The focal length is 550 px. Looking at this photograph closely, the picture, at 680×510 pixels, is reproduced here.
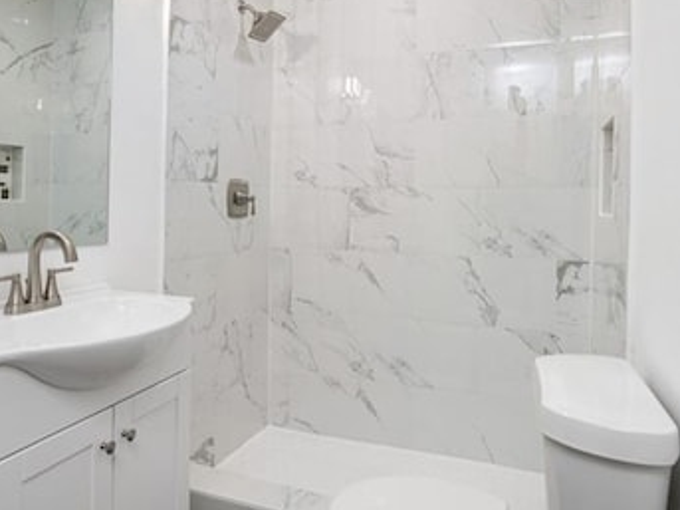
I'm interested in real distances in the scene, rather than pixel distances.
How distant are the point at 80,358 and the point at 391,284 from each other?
1.59 m

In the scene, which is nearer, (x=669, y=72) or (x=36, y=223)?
(x=669, y=72)

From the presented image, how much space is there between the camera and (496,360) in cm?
241

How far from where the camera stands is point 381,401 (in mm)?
2610

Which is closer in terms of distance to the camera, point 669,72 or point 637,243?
point 669,72

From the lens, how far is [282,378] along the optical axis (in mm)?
2760

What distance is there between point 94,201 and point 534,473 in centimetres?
205

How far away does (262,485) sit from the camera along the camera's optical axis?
211 centimetres

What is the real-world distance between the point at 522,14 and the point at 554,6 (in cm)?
13

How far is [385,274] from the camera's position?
2546mm

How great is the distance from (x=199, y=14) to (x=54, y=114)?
2.61 feet

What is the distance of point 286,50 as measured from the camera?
2.62 meters

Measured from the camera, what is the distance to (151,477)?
151cm

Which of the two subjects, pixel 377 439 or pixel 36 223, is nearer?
pixel 36 223

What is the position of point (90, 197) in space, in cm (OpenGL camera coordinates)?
(-79, 19, -170)

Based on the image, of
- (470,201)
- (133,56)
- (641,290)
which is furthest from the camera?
(470,201)

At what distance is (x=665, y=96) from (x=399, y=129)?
1.46m

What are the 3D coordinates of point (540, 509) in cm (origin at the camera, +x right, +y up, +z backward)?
(74, -93, -214)

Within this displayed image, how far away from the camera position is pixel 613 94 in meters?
1.68

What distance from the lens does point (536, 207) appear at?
90.6 inches

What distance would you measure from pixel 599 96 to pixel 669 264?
1.19 meters

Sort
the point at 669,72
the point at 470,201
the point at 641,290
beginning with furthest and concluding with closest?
the point at 470,201 → the point at 641,290 → the point at 669,72

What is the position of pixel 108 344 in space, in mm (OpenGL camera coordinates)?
(-494, -185, -1173)
